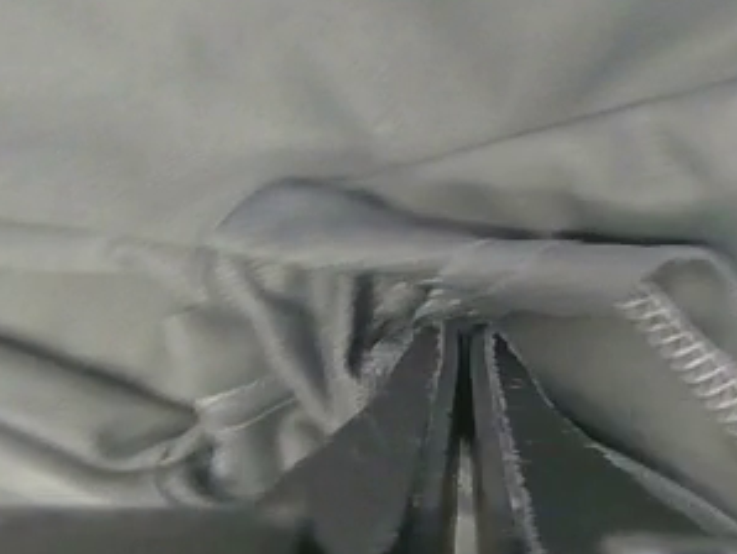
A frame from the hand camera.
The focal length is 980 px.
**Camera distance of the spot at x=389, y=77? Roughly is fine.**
0.16 metres

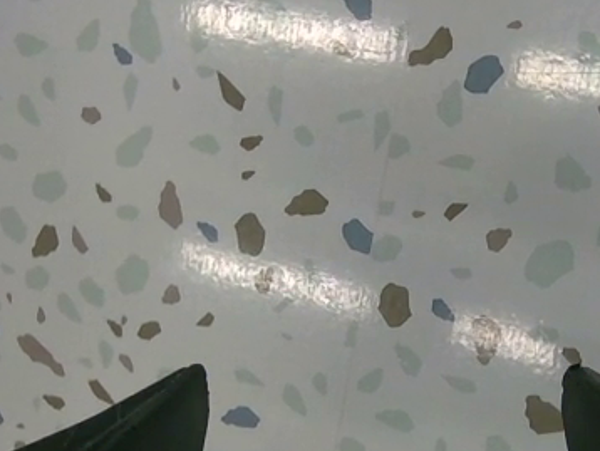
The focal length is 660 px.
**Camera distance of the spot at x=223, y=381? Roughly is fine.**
0.31 metres

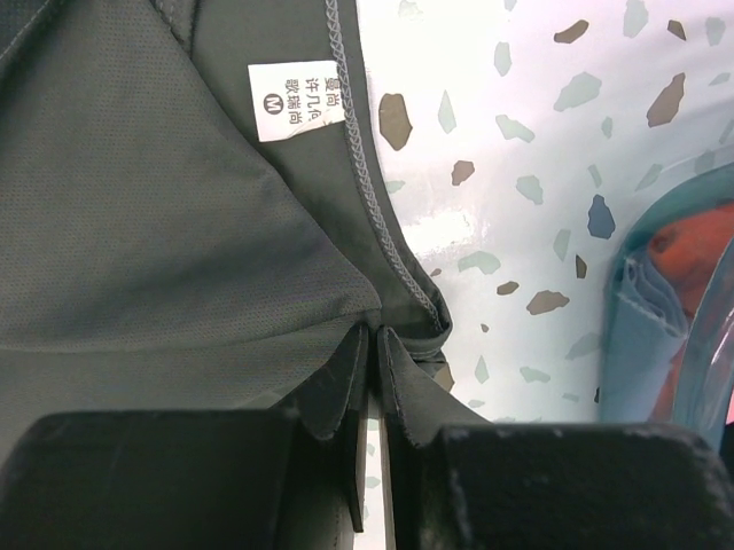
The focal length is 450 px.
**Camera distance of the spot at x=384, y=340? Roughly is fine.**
0.13 metres

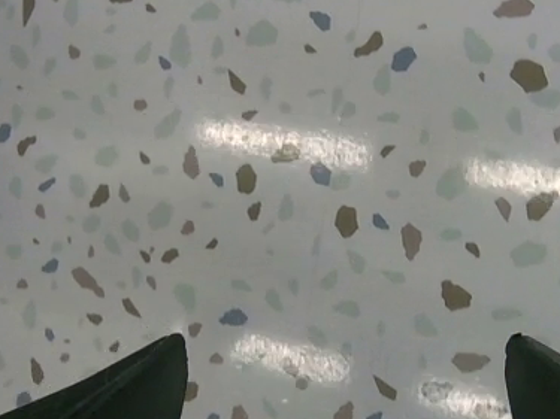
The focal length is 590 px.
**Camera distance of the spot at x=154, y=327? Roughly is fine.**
0.40 metres

